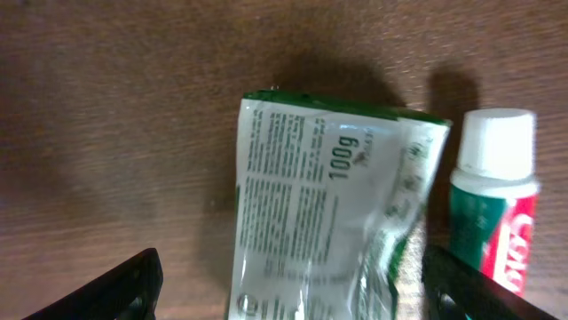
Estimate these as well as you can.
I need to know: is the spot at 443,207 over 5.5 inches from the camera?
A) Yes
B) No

B

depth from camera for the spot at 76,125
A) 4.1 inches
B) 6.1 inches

A

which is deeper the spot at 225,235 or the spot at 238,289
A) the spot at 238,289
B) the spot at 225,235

B

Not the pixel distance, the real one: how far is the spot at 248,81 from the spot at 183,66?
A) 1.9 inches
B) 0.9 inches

B

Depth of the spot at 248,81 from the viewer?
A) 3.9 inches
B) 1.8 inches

A

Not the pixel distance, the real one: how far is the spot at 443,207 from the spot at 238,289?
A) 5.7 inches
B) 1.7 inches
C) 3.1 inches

C

